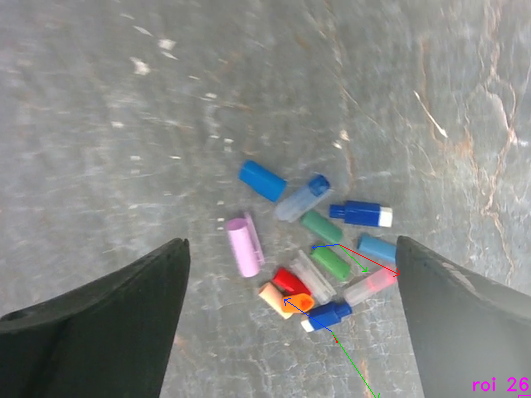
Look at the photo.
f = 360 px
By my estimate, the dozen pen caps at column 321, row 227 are 244 mm from the camera.
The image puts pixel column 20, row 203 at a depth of 317 mm.
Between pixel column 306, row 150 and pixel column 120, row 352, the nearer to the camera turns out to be pixel column 120, row 352.
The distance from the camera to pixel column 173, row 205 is 279 mm.
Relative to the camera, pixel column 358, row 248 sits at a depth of 243 mm.
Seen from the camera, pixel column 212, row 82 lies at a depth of 237 mm.
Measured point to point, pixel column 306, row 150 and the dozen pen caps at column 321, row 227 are 52 mm apart.
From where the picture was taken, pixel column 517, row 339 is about 63 mm away.
